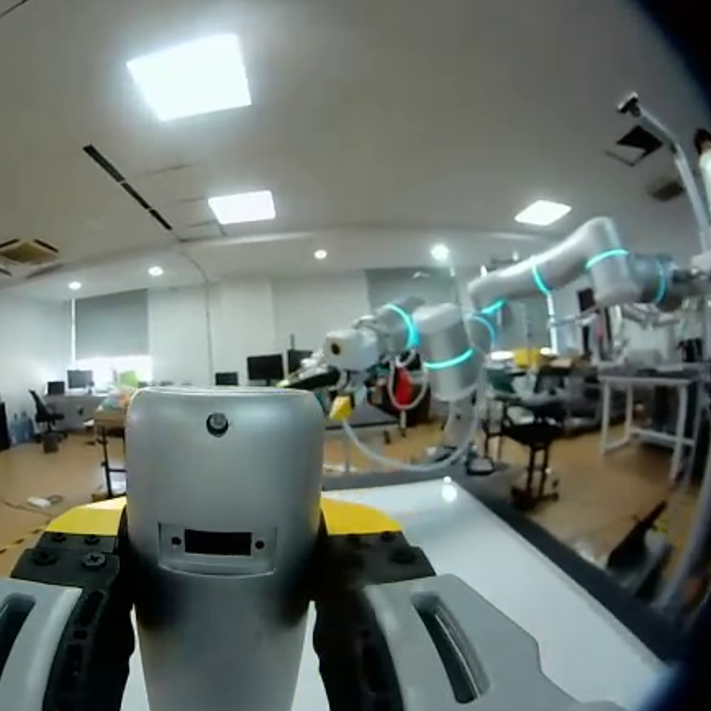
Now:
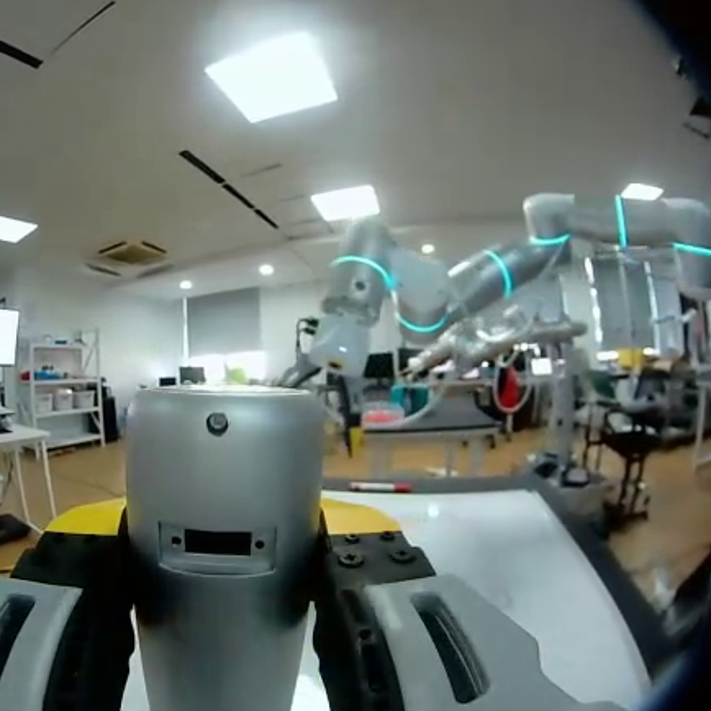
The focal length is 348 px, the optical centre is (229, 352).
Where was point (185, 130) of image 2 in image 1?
[94, 125]
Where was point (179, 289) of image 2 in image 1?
[68, 289]
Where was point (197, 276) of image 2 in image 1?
[87, 276]
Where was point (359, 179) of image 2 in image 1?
[259, 184]
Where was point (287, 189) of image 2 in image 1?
[186, 190]
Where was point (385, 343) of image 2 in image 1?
[273, 345]
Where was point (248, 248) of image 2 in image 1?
[139, 249]
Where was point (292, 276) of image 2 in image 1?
[181, 278]
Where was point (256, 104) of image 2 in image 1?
[170, 102]
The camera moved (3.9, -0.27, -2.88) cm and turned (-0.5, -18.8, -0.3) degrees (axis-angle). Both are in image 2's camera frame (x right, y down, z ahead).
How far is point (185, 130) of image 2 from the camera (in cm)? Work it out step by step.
Same point in image 1: (94, 125)
Lens distortion: too large to triangulate
Estimated depth ~ 200.1 cm
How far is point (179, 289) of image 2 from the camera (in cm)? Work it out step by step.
Same point in image 1: (68, 289)
Lens distortion: too large to triangulate
Estimated depth ~ 567.5 cm
